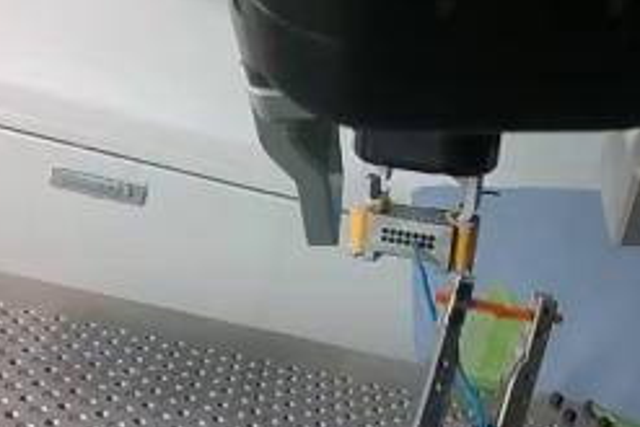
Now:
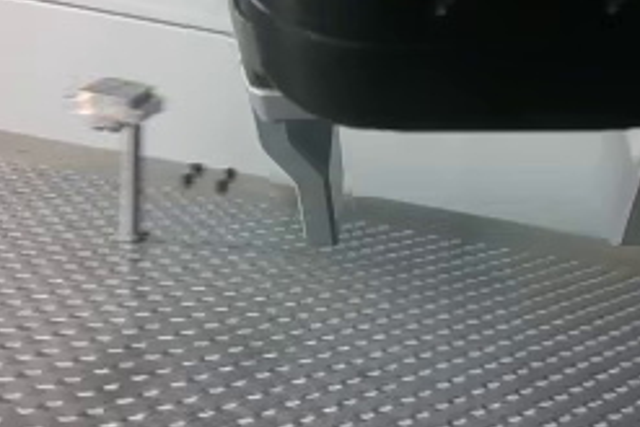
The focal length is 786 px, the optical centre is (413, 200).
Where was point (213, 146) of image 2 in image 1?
out of view
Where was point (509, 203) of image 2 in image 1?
[300, 331]
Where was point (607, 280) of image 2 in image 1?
[354, 394]
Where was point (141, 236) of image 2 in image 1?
out of view
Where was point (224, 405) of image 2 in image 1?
out of view
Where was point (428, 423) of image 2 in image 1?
out of view
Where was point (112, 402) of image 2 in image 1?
out of view
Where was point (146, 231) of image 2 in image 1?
out of view
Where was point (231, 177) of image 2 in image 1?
out of view
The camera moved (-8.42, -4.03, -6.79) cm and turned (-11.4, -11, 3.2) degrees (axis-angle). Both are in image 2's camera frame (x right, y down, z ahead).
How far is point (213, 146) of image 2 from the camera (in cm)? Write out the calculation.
Same point in image 1: out of view, so can't triangulate
Estimated depth ~ 117.9 cm
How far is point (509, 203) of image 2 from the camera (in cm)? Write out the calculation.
Same point in image 1: (300, 331)
Lens distortion: small
Corrected for the turn = (300, 331) rotated by (11.4, 11, -3.2) degrees = (456, 174)
Parallax in x = 456 - 509 = -53 px
Pixels from centre = 456 - 413 = 43 px
Depth = (focal length * move right - pixels from centre * move ahead) / parallax = (786 * (-8.42) - 43 * (-6.79)) / (-53) = (-6618.12 - (-291.97)) / (-53) = -6326.15 / (-53) = 119.4 cm
